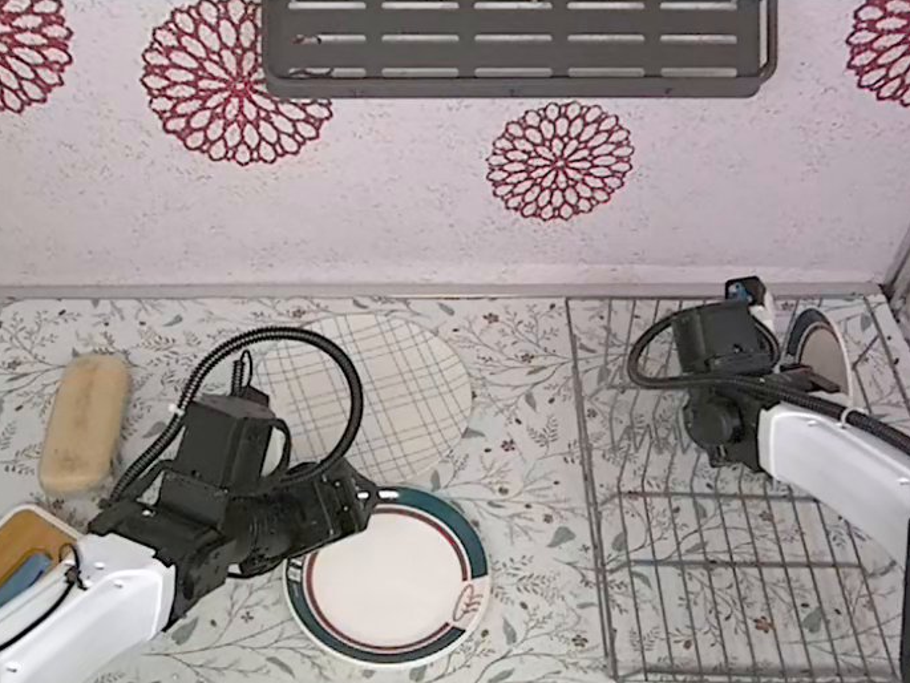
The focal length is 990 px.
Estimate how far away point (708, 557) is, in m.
1.00
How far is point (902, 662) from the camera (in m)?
0.56
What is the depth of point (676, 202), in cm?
118.7
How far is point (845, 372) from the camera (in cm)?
94.1
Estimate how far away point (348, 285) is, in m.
1.27
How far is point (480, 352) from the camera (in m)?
1.18
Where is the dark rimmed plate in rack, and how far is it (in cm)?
(816, 336), 105.0 cm
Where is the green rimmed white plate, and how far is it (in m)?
(377, 629), 0.936 m
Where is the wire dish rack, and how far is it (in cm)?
(711, 576), 97.8 cm
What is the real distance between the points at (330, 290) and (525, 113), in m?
0.34
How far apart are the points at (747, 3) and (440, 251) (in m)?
0.45
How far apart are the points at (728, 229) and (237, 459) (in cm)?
78.6
